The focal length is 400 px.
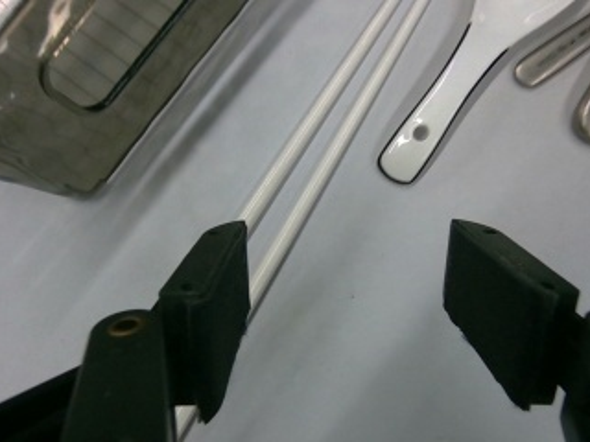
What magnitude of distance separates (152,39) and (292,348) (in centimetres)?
12.6

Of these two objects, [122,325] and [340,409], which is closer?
[122,325]

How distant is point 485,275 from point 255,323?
0.331 ft

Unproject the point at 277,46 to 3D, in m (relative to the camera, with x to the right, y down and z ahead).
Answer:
(-0.007, -0.076, 0.176)

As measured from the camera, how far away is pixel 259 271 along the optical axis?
0.164m

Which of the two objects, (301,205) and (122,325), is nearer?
(122,325)

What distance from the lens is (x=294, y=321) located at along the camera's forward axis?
0.160 m

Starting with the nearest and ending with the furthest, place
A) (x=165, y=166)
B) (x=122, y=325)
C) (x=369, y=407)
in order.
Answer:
(x=122, y=325)
(x=369, y=407)
(x=165, y=166)

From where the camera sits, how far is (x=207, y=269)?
7.8cm

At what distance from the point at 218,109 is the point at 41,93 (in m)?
0.069

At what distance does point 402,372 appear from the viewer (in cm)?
15.3

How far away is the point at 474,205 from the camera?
159mm

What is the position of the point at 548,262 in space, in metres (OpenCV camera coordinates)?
(0.101, 0.016, 0.153)

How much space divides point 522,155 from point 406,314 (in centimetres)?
8.1

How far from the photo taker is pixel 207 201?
0.169 meters

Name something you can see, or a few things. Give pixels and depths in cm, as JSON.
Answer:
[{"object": "glossy white ceramic-looking spoon", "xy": [454, 87], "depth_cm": 15.4}]

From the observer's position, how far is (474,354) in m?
0.152

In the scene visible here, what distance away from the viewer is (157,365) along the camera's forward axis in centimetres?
5.8
